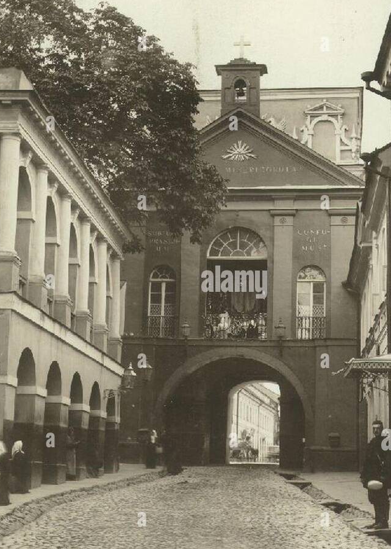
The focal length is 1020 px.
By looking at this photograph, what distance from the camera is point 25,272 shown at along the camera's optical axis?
889 inches

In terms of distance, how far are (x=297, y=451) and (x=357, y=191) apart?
36.4 ft

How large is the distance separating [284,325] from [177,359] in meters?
4.41

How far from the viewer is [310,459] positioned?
38601 millimetres

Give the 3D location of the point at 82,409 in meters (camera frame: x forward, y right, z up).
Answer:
(27.57, -3.08, -3.67)

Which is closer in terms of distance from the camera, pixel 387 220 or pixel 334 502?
pixel 334 502

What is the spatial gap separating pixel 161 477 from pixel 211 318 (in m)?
10.9

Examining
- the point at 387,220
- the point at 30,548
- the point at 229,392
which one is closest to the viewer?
the point at 30,548

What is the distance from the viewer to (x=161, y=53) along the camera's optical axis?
32.6 meters

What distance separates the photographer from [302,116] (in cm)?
4720

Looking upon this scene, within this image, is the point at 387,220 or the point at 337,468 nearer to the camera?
the point at 387,220

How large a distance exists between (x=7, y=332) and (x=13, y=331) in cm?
29

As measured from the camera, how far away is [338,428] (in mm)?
38756

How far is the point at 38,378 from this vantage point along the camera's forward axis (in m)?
22.1

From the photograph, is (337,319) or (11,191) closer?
(11,191)

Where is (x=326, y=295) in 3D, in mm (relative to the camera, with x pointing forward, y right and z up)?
(40358, 5209, -850)

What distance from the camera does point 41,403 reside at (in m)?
22.5

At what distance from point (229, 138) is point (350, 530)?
2894cm

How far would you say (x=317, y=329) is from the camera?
40199mm

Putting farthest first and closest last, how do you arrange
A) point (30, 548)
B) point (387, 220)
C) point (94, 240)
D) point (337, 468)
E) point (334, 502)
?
point (337, 468) → point (94, 240) → point (387, 220) → point (334, 502) → point (30, 548)

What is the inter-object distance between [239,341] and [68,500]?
21.1 meters

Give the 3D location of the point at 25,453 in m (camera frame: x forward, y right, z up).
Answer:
(20.32, -3.40, -3.59)

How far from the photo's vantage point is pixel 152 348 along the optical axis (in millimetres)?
39951
